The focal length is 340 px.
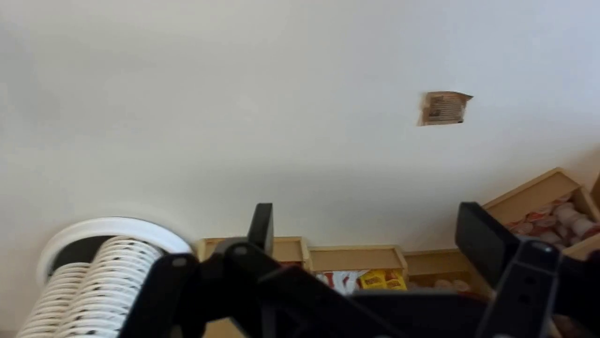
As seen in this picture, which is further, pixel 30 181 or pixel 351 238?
pixel 351 238

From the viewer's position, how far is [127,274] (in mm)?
456

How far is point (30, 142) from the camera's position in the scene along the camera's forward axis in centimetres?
42.5

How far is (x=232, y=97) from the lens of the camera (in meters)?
0.425

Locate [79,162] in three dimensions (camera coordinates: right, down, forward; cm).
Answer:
(-28.9, -1.1, 44.7)

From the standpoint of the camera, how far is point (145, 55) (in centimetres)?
38.6

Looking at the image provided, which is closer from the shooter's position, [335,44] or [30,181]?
[335,44]

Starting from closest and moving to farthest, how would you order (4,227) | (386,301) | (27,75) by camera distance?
(386,301) → (27,75) → (4,227)

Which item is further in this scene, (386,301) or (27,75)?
(27,75)

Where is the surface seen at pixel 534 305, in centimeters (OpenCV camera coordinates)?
(5.6, 3.2, 8.3)

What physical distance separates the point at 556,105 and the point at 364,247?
0.357m

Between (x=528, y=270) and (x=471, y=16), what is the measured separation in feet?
1.312

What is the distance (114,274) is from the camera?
0.448 m

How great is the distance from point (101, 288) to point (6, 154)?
20.5 centimetres

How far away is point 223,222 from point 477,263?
1.434 feet

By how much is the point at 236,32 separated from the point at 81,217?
348 millimetres

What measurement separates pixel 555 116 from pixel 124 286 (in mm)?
640

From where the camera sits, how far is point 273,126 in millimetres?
453

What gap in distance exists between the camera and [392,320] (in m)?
0.085

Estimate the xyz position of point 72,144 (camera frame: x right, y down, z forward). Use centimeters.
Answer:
(-28.8, -3.4, 43.2)

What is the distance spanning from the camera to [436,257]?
0.615m

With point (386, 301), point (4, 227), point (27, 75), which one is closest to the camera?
point (386, 301)

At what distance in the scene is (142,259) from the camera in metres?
0.483
